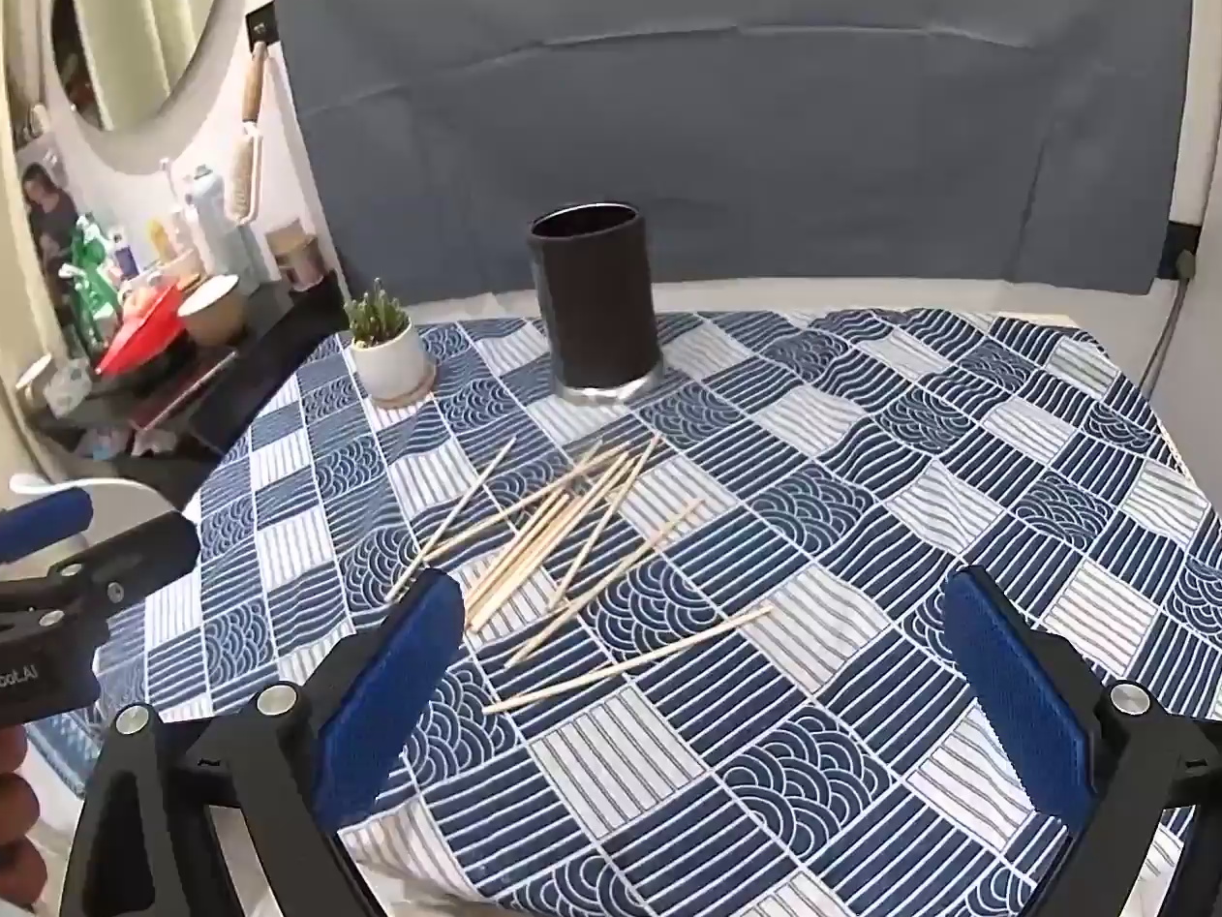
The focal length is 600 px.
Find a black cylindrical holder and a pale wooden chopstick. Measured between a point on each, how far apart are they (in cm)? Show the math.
Black cylindrical holder: pixel (587, 250), depth ≈ 46.5 cm
Pale wooden chopstick: pixel (602, 674), depth ≈ 33.0 cm
Offset in the image plane ≈ 28.9 cm
Depth offset = 46.5 - 33.0 = 13.5 cm
Total distance = sqrt(offset in the image plane^2 + depth offset^2) = sqrt(28.9^2 + 13.5^2) = 31.9 cm
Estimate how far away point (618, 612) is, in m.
0.366
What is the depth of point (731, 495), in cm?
44.5
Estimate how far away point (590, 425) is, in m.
0.524
